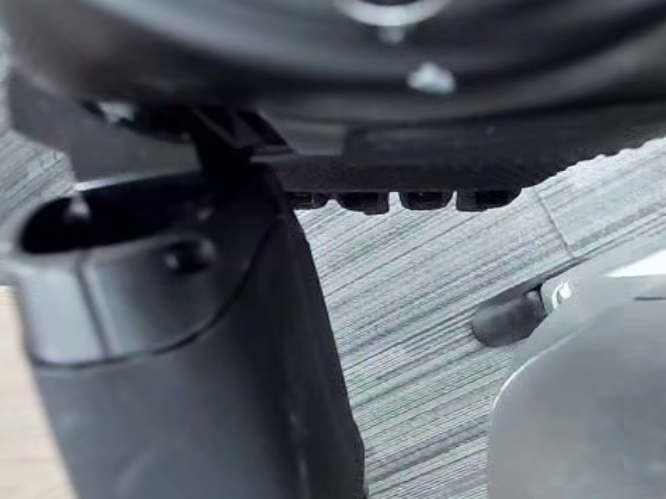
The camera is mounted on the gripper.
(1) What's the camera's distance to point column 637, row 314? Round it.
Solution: 11 cm.
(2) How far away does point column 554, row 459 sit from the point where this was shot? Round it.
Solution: 9 cm.
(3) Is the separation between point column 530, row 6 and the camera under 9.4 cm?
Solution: Yes.
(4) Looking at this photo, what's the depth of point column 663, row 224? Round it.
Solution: 49 cm.
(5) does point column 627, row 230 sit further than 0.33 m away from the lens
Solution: Yes.
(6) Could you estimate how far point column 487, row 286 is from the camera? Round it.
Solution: 56 cm.
